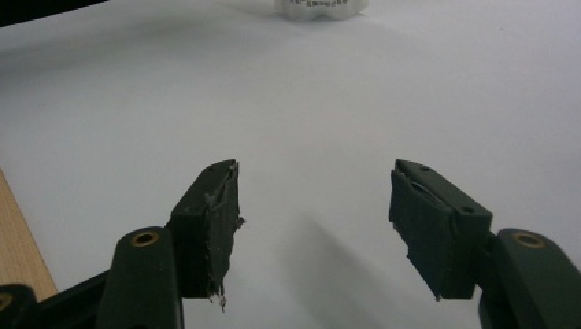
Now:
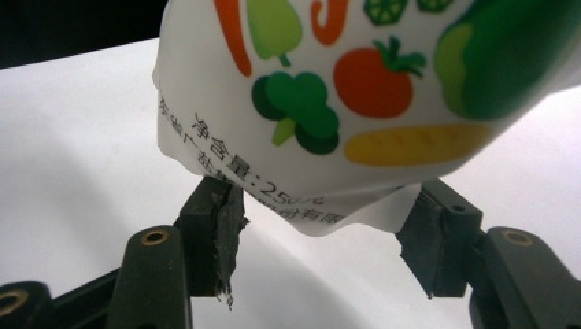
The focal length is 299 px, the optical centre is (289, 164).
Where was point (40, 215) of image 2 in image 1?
[70, 147]
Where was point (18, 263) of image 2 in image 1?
[59, 184]
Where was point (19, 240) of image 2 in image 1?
[57, 167]
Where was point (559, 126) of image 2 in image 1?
[566, 49]
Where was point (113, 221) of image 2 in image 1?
[136, 148]
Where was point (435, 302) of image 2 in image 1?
hidden
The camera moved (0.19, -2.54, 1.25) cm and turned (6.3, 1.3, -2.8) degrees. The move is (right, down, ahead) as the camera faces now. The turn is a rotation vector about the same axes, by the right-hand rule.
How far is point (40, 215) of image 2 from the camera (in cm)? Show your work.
Match in image 1: (70, 147)
Lens distortion: small
With the camera's turn undone = (70, 147) rotated by (-6.3, -1.3, 2.8) degrees = (60, 169)
Shift in y = 169 - 215 = -46 px
Pixels from centre = 169 - 164 = 5 px
Depth = (focal length · move down - pixels from centre · move ahead) / shift = (299 · (-2.54) - 5 · 1.25) / (-46) = (-759.46 - 6.25) / (-46) = -765.71 / (-46) = 16.6 cm
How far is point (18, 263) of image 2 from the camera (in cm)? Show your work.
Match in image 1: (59, 184)
Lens distortion: small
With the camera's turn undone = (59, 184) rotated by (-6.3, -1.3, 2.8) degrees = (44, 206)
Shift in y = 206 - 263 = -57 px
Pixels from centre = 206 - 164 = 42 px
Depth = (focal length · move down - pixels from centre · move ahead) / shift = (299 · (-2.54) - 42 · 1.25) / (-57) = (-759.46 - 52.5) / (-57) = -811.96 / (-57) = 14.2 cm
